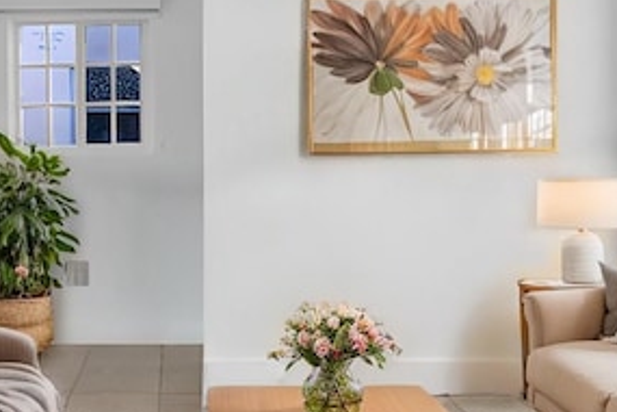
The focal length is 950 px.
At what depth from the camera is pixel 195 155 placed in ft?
19.4

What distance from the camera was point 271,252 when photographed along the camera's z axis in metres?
4.58

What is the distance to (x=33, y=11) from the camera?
5699 millimetres

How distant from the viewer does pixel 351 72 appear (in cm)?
456

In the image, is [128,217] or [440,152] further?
[128,217]

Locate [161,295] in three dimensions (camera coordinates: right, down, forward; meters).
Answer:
(-0.91, 0.56, 5.87)

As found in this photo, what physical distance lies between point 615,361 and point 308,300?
145 centimetres

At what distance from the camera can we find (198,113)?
19.3 ft

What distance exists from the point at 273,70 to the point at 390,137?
636 millimetres

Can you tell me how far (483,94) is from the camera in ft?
15.2

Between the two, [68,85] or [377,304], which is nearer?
[377,304]

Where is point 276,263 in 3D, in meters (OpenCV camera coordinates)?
(-0.16, 0.27, 4.59)

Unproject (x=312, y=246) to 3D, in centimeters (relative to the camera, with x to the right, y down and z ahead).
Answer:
(1, 19, 461)

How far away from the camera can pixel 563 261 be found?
4483 millimetres

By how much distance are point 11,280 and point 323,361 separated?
2965 millimetres

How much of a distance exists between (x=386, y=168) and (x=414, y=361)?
0.93m

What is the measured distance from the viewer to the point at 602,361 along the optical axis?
11.9ft

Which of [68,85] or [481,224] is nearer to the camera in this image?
[481,224]

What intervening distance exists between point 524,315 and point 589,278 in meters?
0.41

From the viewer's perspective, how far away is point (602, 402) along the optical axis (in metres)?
3.36

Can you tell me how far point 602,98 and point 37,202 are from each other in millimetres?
3081
